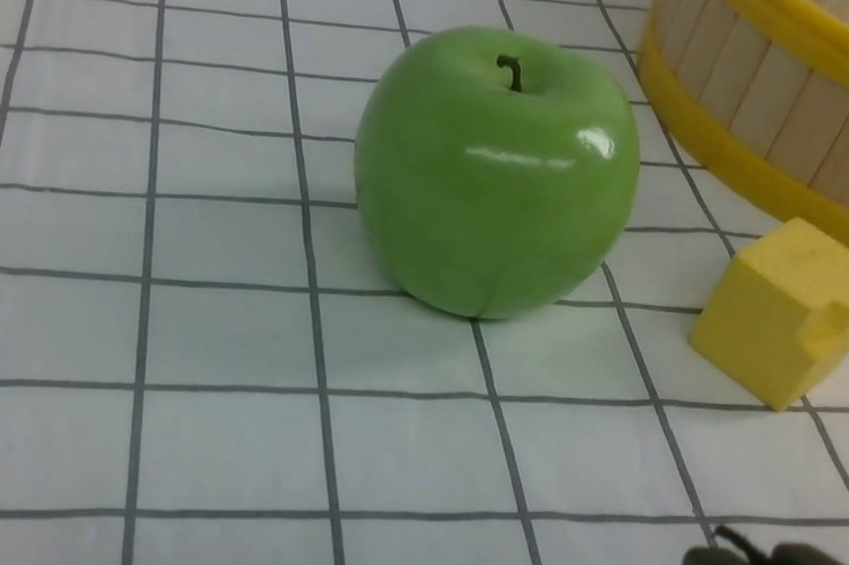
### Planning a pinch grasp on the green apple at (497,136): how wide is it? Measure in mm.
75 mm.

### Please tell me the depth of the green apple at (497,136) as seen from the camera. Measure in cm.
25.9 cm.

